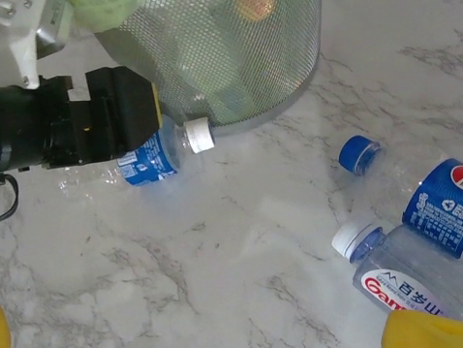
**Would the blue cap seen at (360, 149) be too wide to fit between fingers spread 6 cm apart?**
No

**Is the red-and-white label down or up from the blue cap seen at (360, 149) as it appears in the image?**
Down

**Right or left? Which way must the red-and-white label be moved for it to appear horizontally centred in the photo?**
Left

